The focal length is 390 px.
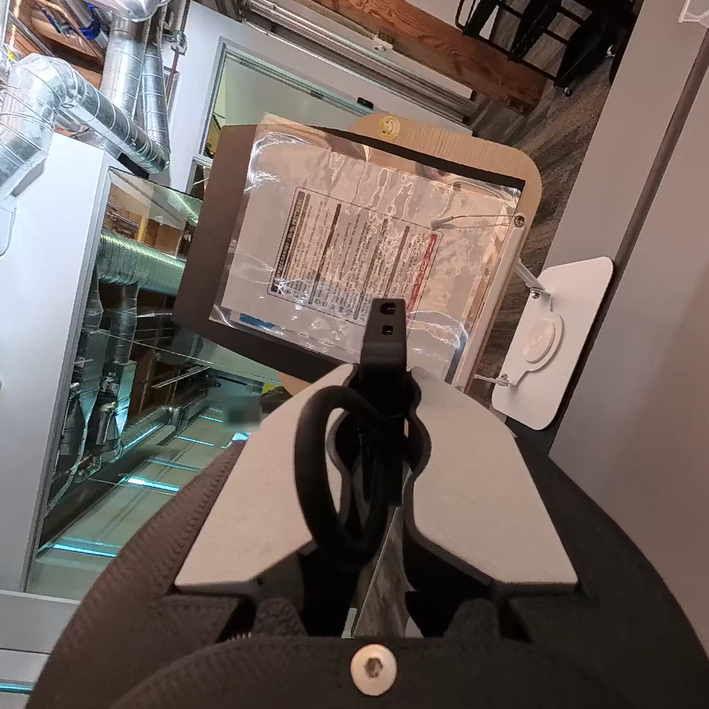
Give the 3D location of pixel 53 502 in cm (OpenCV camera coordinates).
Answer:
(-242.2, 123.7, 330.2)

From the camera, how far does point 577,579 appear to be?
57 mm

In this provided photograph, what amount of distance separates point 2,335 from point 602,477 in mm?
3242

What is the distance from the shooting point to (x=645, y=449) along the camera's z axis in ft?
1.060

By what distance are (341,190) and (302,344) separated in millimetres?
181

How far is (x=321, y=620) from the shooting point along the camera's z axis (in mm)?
199

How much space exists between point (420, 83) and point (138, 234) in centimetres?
329.4

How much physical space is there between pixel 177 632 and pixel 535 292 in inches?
22.96

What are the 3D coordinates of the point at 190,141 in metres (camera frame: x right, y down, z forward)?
(-1.381, -1.811, 3.799)

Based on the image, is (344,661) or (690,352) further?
(690,352)

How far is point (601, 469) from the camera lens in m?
0.362

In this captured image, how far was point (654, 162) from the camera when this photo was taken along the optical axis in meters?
0.445

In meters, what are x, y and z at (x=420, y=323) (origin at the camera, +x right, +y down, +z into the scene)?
(0.080, -0.032, 0.453)

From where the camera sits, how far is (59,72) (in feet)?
7.833

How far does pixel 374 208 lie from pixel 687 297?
32.7 cm

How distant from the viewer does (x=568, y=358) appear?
0.463 m

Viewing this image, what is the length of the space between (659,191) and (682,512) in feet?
1.116

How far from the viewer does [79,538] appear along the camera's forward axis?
3.953m

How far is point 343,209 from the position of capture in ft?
1.557
